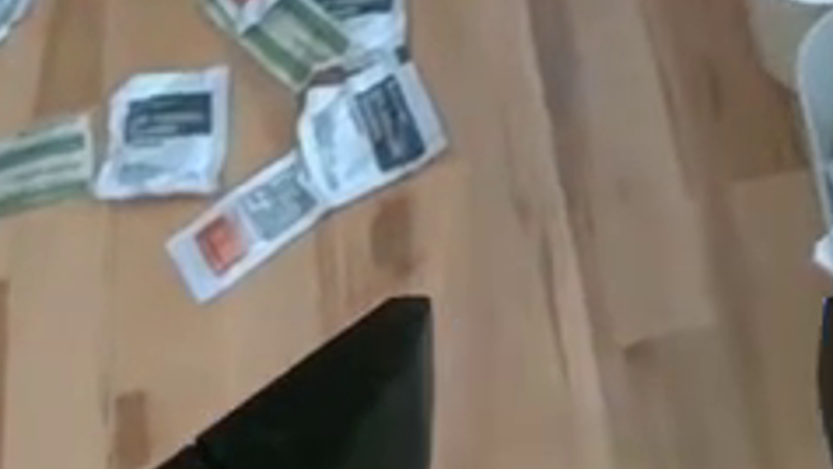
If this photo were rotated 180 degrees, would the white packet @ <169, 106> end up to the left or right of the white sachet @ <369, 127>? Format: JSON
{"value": "right"}
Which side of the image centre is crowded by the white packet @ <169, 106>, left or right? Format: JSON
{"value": "left"}
